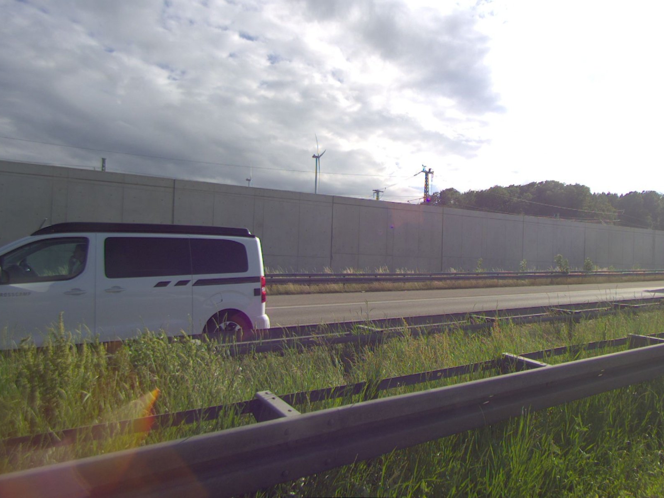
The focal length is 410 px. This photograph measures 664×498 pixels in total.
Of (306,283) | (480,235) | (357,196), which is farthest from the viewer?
(480,235)

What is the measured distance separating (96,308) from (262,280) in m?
2.28

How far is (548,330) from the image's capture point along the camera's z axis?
6.46m

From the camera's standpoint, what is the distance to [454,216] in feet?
109

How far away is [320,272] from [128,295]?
2942 mm

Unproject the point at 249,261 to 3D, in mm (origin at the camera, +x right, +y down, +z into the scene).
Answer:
(-1299, 189, 6527)

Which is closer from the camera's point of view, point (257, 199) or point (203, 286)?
point (203, 286)

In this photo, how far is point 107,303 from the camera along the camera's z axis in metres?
5.61

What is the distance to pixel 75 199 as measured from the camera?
21020 millimetres

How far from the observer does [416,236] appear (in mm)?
31313

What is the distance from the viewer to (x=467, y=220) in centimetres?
3392

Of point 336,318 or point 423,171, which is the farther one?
point 423,171

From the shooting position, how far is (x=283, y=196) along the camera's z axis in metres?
26.2

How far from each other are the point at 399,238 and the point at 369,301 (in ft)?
54.9

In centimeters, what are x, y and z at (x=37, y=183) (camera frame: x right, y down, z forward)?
(-1408, -301, 2031)

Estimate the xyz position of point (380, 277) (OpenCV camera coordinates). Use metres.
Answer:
(2.71, 1.51, 22.39)

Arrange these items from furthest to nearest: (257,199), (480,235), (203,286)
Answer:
(480,235)
(257,199)
(203,286)

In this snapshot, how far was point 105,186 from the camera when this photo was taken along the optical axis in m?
21.6

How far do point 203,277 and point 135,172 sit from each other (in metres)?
18.7

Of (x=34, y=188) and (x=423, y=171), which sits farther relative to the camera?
(x=423, y=171)

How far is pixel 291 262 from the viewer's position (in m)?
6.79

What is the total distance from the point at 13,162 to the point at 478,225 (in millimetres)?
31116

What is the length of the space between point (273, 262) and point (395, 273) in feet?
60.8
